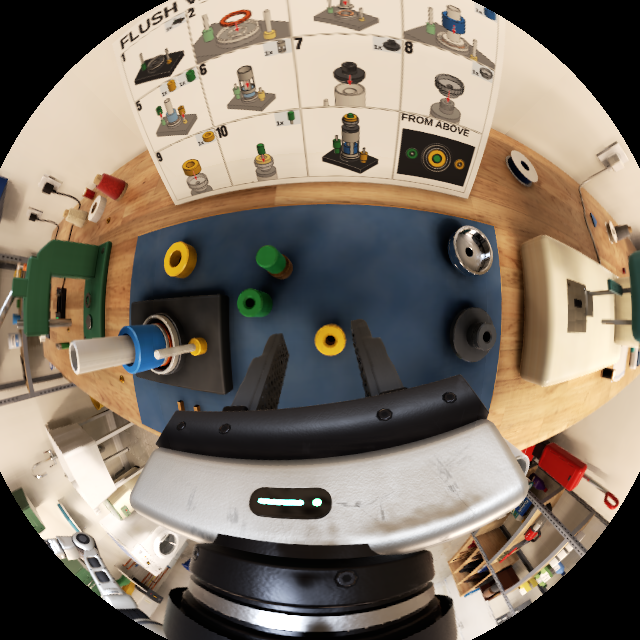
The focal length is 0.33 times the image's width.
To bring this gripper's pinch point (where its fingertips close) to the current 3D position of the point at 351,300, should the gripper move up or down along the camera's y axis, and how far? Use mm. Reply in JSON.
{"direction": "up", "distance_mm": 33}

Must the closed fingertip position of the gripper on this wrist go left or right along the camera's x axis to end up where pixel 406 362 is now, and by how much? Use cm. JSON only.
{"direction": "right", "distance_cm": 9.2}

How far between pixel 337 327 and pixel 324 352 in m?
0.03

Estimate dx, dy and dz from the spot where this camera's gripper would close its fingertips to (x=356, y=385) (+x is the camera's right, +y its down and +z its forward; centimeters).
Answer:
(3.9, 5.5, 6.2)

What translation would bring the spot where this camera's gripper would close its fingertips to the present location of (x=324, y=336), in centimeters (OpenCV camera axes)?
(0.5, 0.1, 3.2)

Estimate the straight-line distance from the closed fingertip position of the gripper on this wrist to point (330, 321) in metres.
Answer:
0.07

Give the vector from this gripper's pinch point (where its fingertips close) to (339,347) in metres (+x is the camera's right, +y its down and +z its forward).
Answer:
(0.018, 0.010, 0.031)

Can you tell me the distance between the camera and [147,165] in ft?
0.85

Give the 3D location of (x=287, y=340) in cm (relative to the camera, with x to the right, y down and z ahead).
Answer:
(-3.4, 2.1, 22.0)

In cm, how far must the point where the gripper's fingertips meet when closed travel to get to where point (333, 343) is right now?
4.6

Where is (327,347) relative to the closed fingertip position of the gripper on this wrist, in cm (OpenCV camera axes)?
(0.8, 1.0, 3.2)

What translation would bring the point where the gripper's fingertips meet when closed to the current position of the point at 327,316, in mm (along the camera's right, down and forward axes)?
(9, -17, 64)

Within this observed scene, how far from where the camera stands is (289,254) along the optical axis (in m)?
0.22

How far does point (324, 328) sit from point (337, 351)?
2.3 centimetres

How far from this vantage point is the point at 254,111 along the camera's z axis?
13.9 cm

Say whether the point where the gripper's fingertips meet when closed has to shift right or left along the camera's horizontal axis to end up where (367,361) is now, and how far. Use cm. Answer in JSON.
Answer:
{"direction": "right", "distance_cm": 2.4}

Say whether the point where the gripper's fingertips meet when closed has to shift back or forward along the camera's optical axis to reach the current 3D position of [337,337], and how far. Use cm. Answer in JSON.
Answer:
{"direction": "forward", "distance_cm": 3.1}

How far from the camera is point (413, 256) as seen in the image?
0.21m

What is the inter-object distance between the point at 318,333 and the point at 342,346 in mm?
24

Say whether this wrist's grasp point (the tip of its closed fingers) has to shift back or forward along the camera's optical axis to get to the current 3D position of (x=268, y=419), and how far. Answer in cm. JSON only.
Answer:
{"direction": "back", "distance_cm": 9.1}
